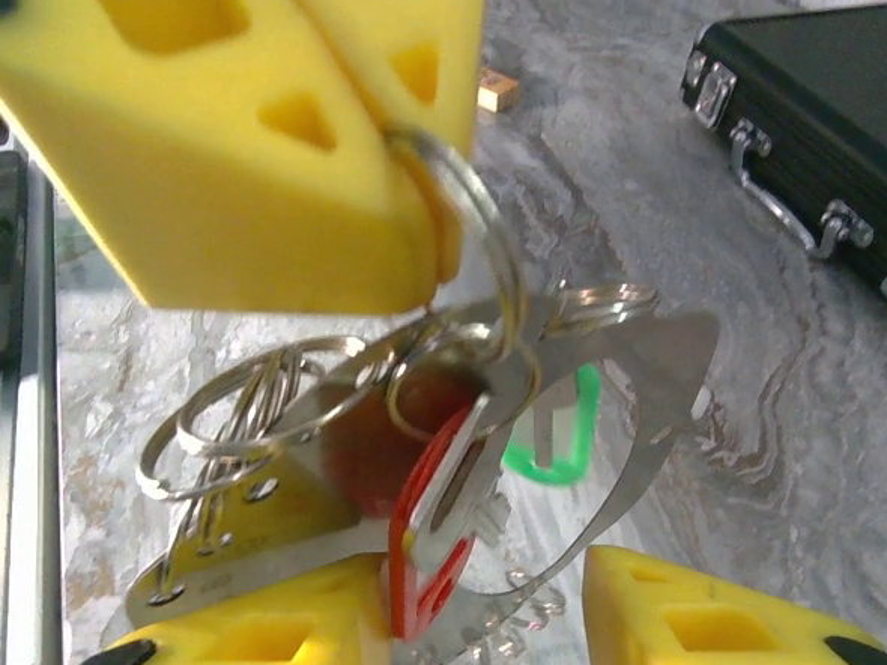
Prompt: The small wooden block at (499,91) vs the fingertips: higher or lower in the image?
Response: higher

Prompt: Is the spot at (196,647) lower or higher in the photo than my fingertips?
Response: lower

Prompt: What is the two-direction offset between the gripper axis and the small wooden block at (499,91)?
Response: 0.014m to the right, 0.064m up

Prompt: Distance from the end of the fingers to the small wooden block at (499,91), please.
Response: 0.439m

